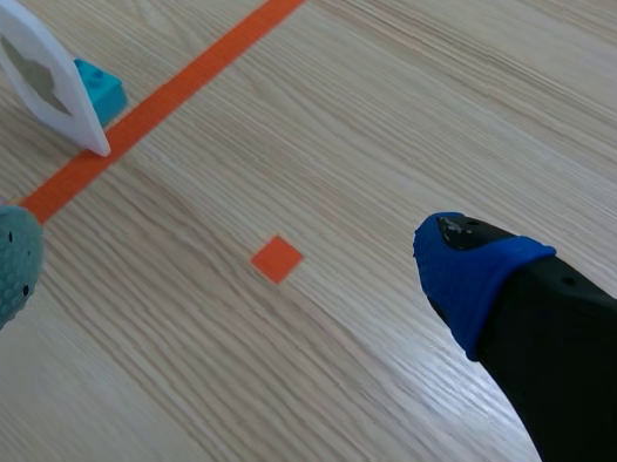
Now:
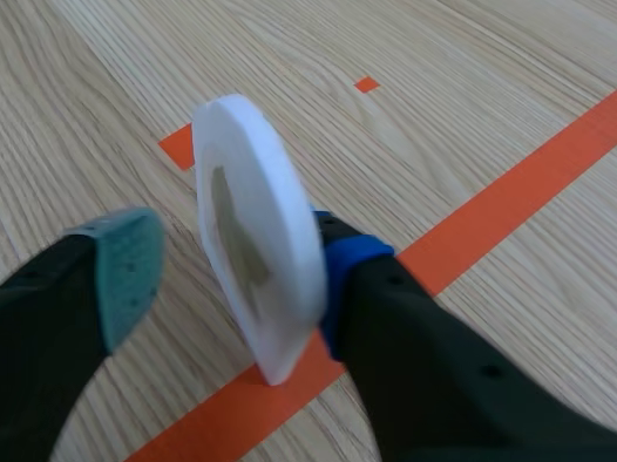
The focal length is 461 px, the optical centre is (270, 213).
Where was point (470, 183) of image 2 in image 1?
[208, 40]
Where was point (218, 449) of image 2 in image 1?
[51, 205]
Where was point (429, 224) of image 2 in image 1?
[178, 69]
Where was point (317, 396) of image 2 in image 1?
[106, 170]
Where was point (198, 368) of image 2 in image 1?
[37, 171]
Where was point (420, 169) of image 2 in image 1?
[175, 37]
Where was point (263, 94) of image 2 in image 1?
[70, 9]
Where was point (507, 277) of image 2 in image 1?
[224, 89]
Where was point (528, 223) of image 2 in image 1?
[241, 56]
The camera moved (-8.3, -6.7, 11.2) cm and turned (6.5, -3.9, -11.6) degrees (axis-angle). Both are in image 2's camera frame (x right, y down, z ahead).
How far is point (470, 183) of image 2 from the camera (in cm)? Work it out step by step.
Match in image 1: (208, 40)
Lens distortion: small
Without the rotation = (208, 40) rotated by (-6.5, 3.9, 11.6) degrees = (271, 92)
Disparity in x = 271 - 470 = -199 px
Pixels from centre = 271 - 270 = 1 px
Depth = (focal length · move right - pixels from centre · move ahead) / disparity = (461 · (-8.3) - 1 · 11.2) / (-199) = (-3826.3 - 11.2) / (-199) = -3837.5 / (-199) = 19.3 cm
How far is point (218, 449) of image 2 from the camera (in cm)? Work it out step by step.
Match in image 1: (51, 205)
Lens distortion: small
Without the rotation = (51, 205) rotated by (-6.5, 3.9, 11.6) degrees = (89, 217)
Disparity in y = 217 - 449 = -232 px
Pixels from centre = 217 - 213 = 4 px
Depth = (focal length · move down - pixels from centre · move ahead) / disparity = (461 · (-6.7) - 4 · 11.2) / (-232) = (-3088.7 - 44.8) / (-232) = -3133.5 / (-232) = 13.5 cm
